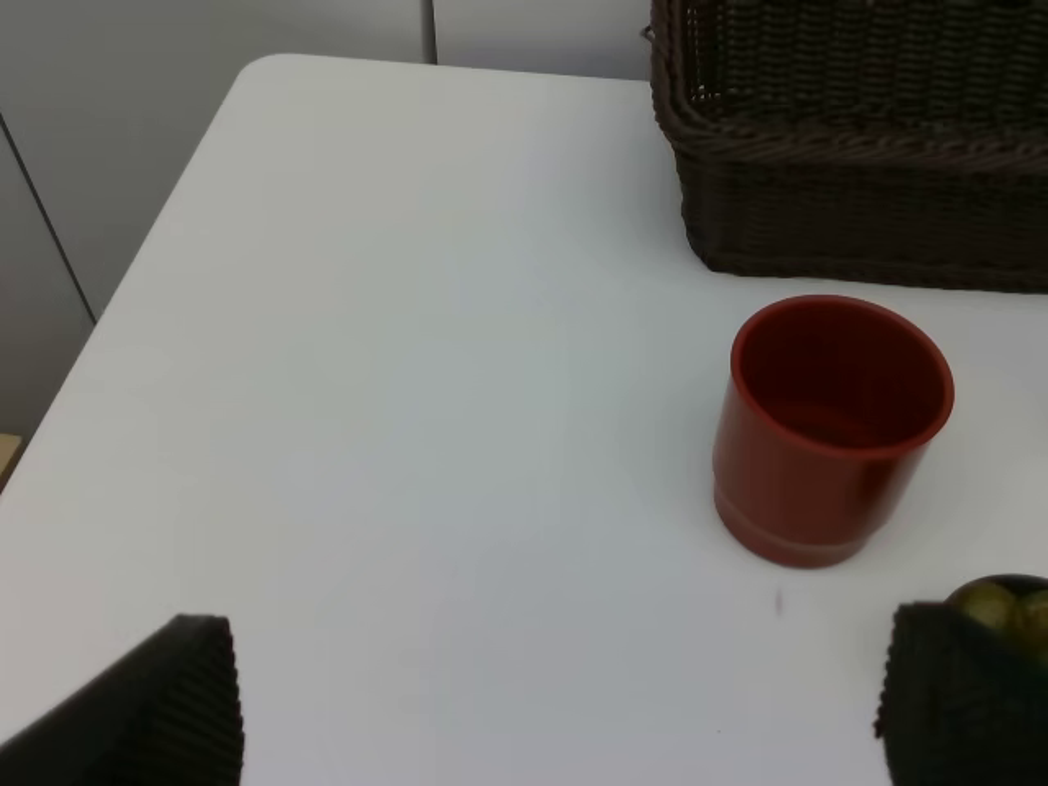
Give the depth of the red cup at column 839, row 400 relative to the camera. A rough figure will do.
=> around 43 centimeters
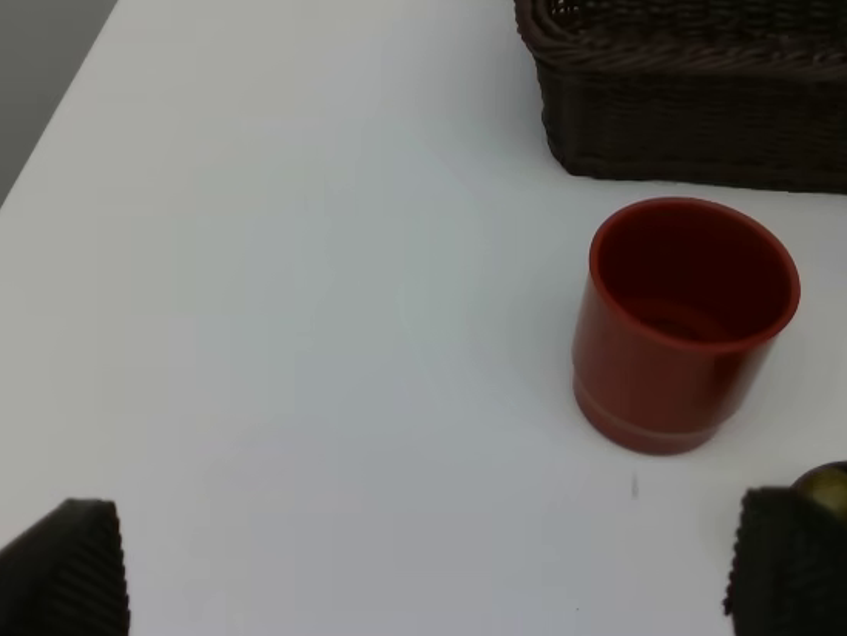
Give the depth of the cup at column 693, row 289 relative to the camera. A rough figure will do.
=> around 42 centimeters
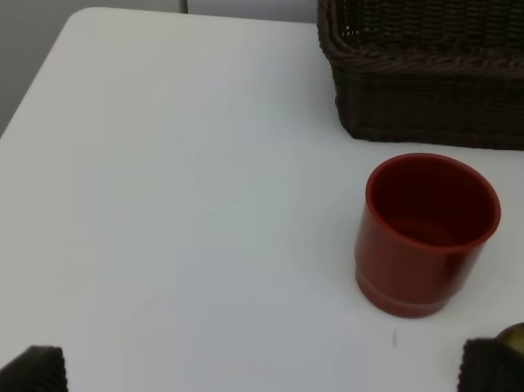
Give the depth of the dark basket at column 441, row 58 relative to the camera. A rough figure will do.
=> around 43 centimeters
